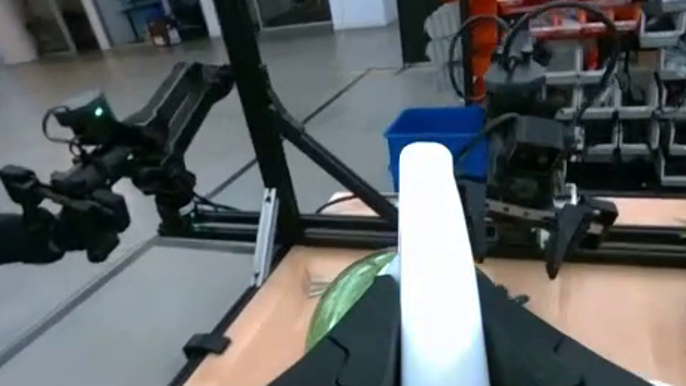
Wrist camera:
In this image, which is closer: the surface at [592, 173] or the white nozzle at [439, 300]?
the white nozzle at [439, 300]
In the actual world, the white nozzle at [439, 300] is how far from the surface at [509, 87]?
43.7 cm
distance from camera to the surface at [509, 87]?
47.6 cm
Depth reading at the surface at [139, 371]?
189.0 cm
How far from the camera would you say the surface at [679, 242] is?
60.7 cm
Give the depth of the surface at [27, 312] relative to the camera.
240.5 cm
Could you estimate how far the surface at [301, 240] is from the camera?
81.0 cm
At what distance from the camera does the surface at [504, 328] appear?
7.5 cm
